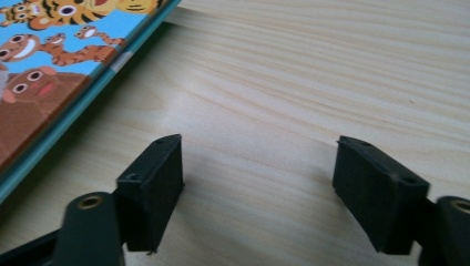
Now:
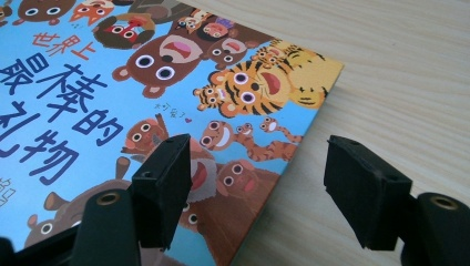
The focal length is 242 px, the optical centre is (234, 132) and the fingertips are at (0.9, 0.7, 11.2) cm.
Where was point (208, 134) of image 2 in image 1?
[7, 47]
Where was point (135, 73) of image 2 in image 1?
out of view
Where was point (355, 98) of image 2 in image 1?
[219, 20]
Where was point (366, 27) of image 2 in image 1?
out of view
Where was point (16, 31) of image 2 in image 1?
out of view
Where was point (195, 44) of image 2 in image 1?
out of view
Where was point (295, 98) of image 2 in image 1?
[123, 6]
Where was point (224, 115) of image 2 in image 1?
[33, 29]
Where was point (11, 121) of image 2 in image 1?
out of view
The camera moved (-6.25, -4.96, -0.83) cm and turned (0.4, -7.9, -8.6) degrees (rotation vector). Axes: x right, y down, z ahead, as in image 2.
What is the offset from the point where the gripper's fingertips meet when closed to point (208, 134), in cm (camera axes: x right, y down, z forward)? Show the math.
In image 1: (7, 47)
Lens distortion: small
Corrected for the turn = (7, 47) rotated by (-0.4, 7.9, 8.6) degrees = (76, 30)
Parallax in x = 76 - 208 = -132 px
Pixels from centre = 76 - 234 = -158 px
Depth = (focal length * move right - pixels from centre * move ahead) / parallax = (242 * (-6.25) - (-158) * (-0.83)) / (-132) = (-1512.5 - 131.14) / (-132) = -1643.64 / (-132) = 12.5 cm
Right of the camera = (x - centre x) * depth / focal length = (208 - 234) * 12.5 / 242 = -1.3 cm
Down from the camera = (y - centre y) * depth / focal length = (134 - 132) * 12.5 / 242 = 0.1 cm
Offset = (right, down, depth) - fingertips = (-1.3, 0.1, 12.5) - (0.9, 0.7, 11.2) = (-2.2, -0.6, 1.3) cm
Would the fingertips close on that exact spot? maybe
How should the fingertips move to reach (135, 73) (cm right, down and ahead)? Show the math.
In image 1: out of view, so can't triangulate
Depth ~ 14.6 cm
Right of the camera = (x - centre x) * depth / focal length = (135 - 234) * 14.6 / 242 = -6.0 cm
Down from the camera = (y - centre y) * depth / focal length = (73 - 132) * 14.6 / 242 = -3.6 cm
Offset = (right, down, depth) - fingertips = (-6.0, -3.6, 14.6) - (0.9, 0.7, 11.2) = (-6.9, -4.3, 3.4) cm
Would the fingertips close on that exact spot? no
